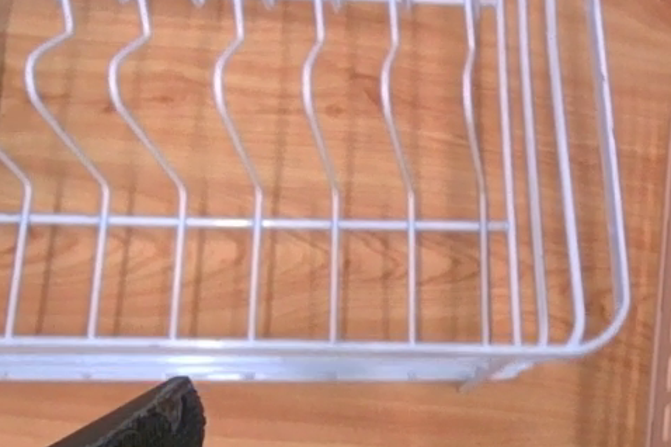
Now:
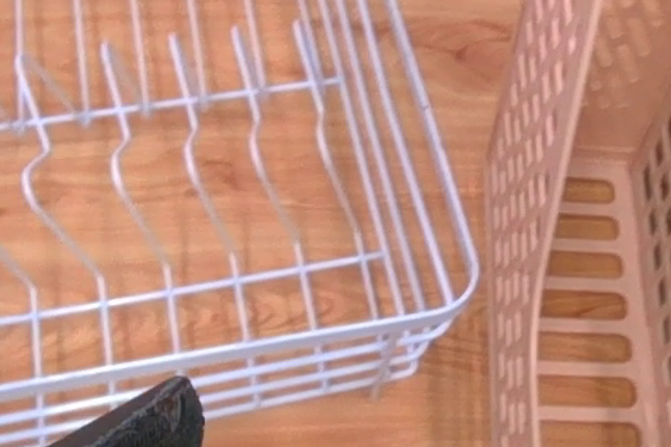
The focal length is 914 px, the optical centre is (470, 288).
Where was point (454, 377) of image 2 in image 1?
[609, 373]
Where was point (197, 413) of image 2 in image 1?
on the gripper
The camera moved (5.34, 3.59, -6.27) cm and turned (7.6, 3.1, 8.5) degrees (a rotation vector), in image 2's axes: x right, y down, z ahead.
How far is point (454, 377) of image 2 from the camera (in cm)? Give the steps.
Same point in image 1: (609, 373)
Lens distortion: small
Without the rotation = (609, 373) rotated by (-7.6, -3.1, -8.5) degrees = (581, 478)
Shift in x = 581 − 454 = 127 px
Pixels from centre = 581 − 470 = 111 px
Depth = (focal length × move right − pixels from centre × move ahead) / shift = (914 × 5.34 − 111 × (-6.27)) / 127 = (4880.76 − (-695.97)) / 127 = 5576.73 / 127 = 43.9 cm
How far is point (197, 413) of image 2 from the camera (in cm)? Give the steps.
Same point in image 1: it moves with the camera, so can't triangulate
Depth by eye ≈ 14.9 cm
